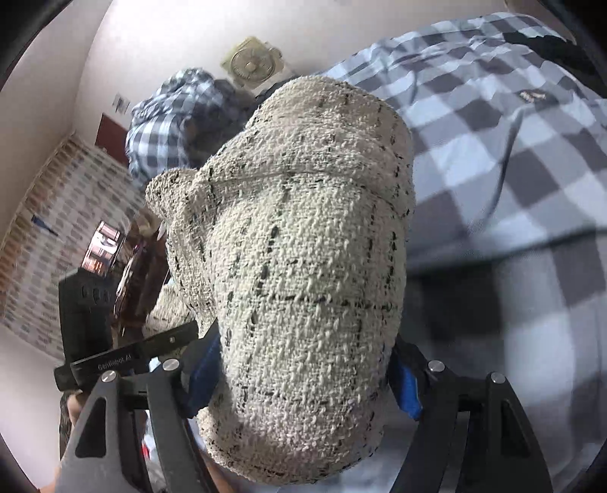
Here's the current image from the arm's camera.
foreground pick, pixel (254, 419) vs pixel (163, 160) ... pixel (254, 419)
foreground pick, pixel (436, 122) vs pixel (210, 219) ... pixel (210, 219)
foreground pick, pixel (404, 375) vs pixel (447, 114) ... pixel (404, 375)
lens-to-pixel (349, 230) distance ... 7.7 centimetres
